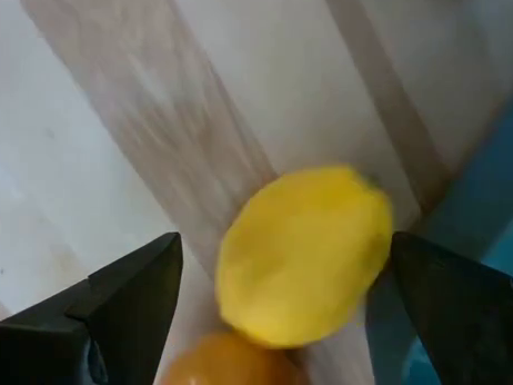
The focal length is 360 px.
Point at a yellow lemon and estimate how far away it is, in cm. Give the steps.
Pixel: (304, 255)
Opposite edges: (248, 337), (356, 171)
Span in the image = √((356 − 248)² + (337 − 171)²) = 198 px
True span ≈ 6.2 cm
Distance from the camera = focal length × true span / span in the image = 360 × 6.2 / 198 = 11.3 cm
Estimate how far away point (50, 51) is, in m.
0.124
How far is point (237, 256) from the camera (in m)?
0.114
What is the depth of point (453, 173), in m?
0.139
